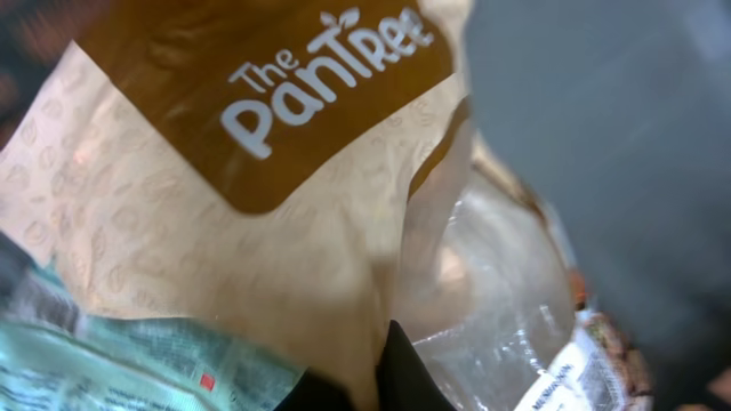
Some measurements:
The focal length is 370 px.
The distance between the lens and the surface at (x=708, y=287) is 0.17 meters.
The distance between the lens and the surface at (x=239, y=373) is 0.13 meters.
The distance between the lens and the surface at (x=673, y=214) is 0.17 meters.
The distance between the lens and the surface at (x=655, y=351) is 0.17 meters.
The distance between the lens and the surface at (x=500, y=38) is 0.15 meters.
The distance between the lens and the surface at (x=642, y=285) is 0.17 meters.
